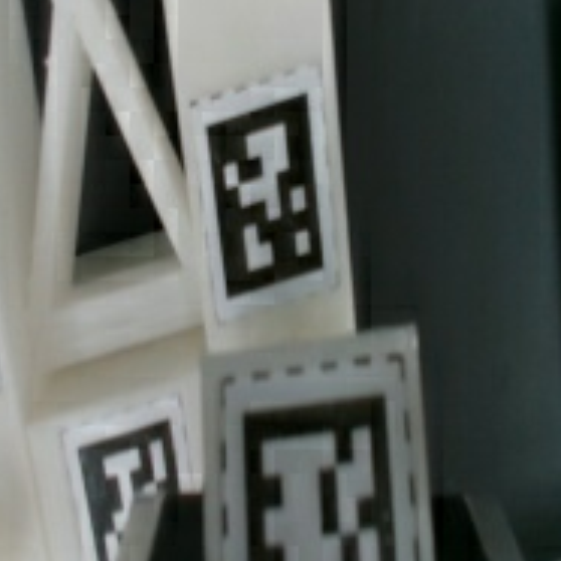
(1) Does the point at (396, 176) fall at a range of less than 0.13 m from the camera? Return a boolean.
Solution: False
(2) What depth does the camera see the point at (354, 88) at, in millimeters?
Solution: About 188 mm.
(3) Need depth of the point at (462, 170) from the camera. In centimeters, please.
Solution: About 19.4 cm.
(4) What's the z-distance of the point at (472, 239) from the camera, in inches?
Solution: About 7.8 in.
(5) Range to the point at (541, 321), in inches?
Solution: About 8.0 in.
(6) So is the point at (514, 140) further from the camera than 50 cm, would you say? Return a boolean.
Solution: False
